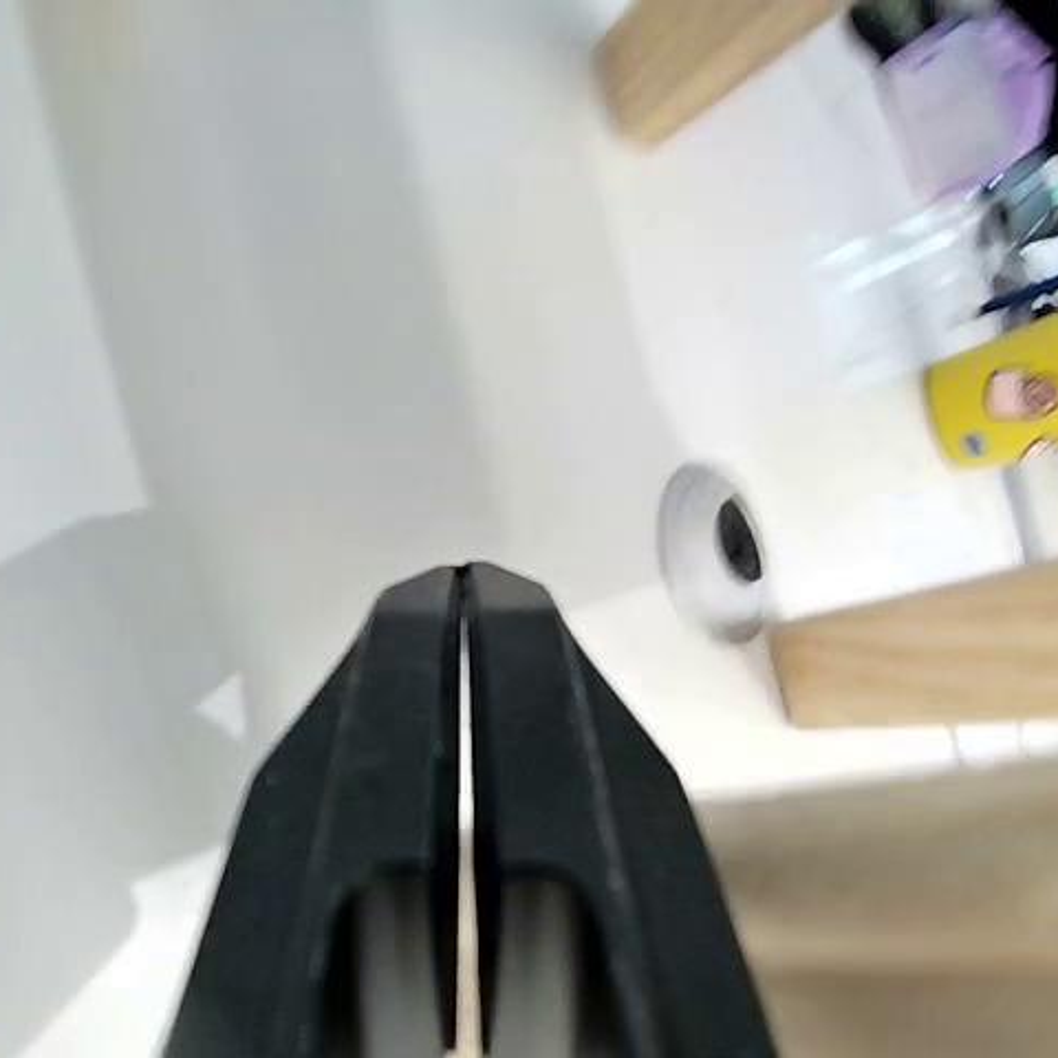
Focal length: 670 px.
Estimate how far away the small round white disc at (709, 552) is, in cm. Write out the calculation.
Actual size ≈ 6.1 cm
Opposite edges: (696, 464), (724, 642)
Size in pixels = √((724 − 696)² + (642 − 464)²) = 180 px
Distance from the camera = focal length × actual size ÷ size in pixels = 670 × 6.1 ÷ 180 = 22.7 cm
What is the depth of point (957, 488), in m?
0.400
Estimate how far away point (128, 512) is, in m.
0.113
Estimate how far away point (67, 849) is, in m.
0.098
